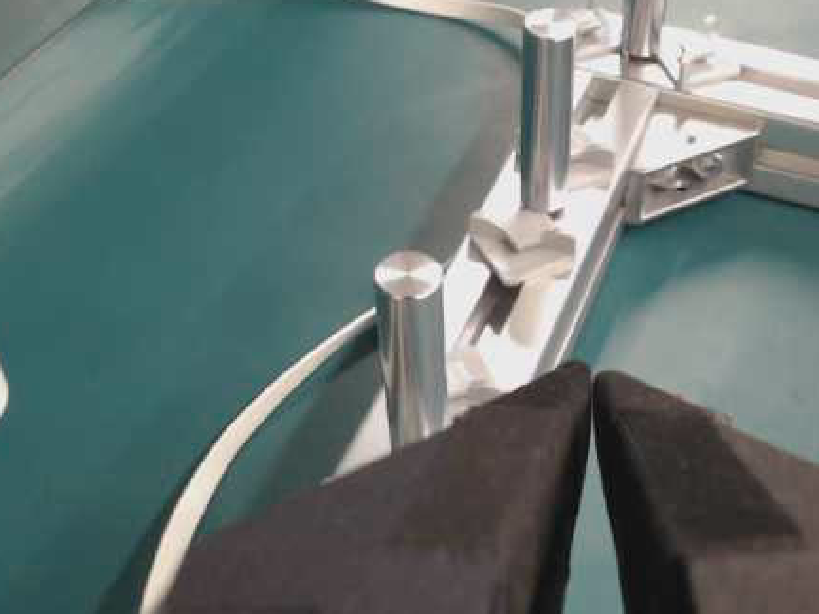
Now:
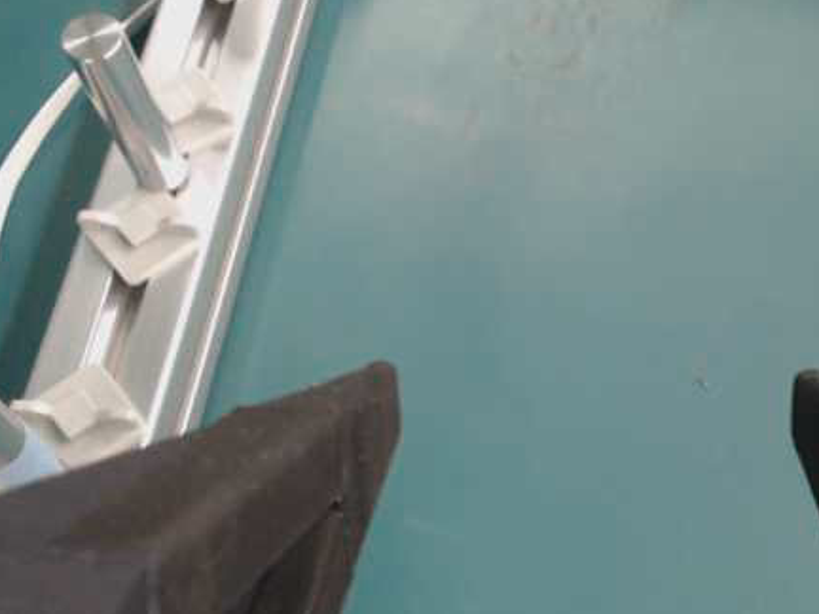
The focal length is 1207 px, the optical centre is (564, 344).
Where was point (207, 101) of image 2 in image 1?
[482, 381]
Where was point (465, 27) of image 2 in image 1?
[744, 357]
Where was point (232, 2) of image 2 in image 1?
[518, 287]
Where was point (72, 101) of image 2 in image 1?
[313, 374]
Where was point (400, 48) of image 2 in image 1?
[673, 369]
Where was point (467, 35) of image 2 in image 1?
[746, 365]
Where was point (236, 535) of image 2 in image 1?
on the gripper
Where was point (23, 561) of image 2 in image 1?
on the gripper
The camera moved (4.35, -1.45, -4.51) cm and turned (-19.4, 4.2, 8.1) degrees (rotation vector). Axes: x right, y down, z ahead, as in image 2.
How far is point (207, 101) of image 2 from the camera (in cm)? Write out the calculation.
Same point in image 1: (482, 381)
Lens distortion: small
Corrected for the turn = (482, 381) rotated by (19.4, -4.2, -8.1) degrees = (362, -21)
Disparity in x = 362 - 207 = 155 px
Pixels from centre = 362 - 564 = -202 px
Depth = (focal length * move right - pixels from centre * move ahead) / disparity = (1207 * 4.35 - (-202) * (-4.51)) / 155 = (5250.45 - 911.02) / 155 = 4339.43 / 155 = 28.0 cm
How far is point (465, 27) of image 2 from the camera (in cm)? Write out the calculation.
Same point in image 1: (744, 357)
Lens distortion: small
Corrected for the turn = (744, 357) rotated by (19.4, -4.2, -8.1) degrees = (632, -85)
Disparity in x = 632 - 465 = 167 px
Pixels from centre = 632 - 564 = 68 px
Depth = (focal length * move right - pixels from centre * move ahead) / disparity = (1207 * 4.35 - 68 * (-4.51)) / 167 = (5250.45 - (-306.68)) / 167 = 5557.13 / 167 = 33.3 cm
